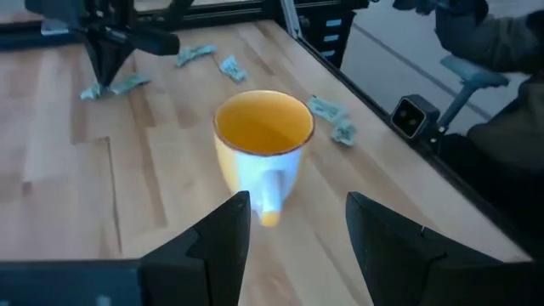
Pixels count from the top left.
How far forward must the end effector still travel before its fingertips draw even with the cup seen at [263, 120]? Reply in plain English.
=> In the gripper's forward direction, the gap from the tips to the cup seen at [263, 120] measures 175 mm.
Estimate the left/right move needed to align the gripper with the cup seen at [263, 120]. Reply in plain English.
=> Measured sideways from the fingers, the position of the cup seen at [263, 120] is 21 mm to the left.
